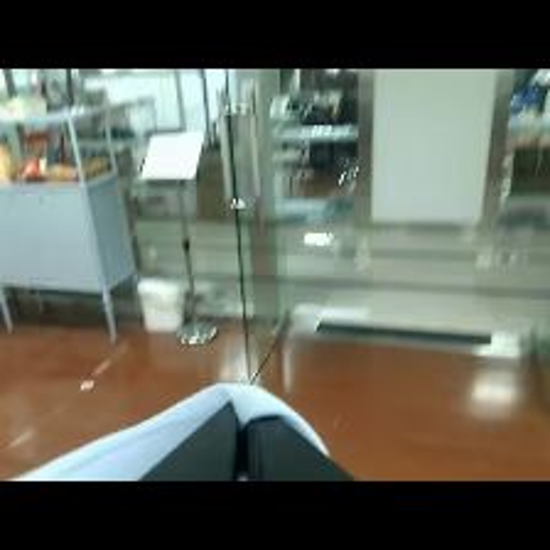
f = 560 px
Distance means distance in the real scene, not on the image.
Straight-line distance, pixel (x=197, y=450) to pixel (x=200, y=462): 0.3 inches.
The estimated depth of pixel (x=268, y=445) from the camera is 6.1 inches.
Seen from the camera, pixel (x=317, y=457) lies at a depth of 5.7 inches.
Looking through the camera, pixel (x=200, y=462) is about 5.5 inches away.
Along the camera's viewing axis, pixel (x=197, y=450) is 5.8 inches out.
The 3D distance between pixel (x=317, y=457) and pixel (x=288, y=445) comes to 0.4 inches.
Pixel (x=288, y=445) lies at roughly 6.0 inches from the camera.
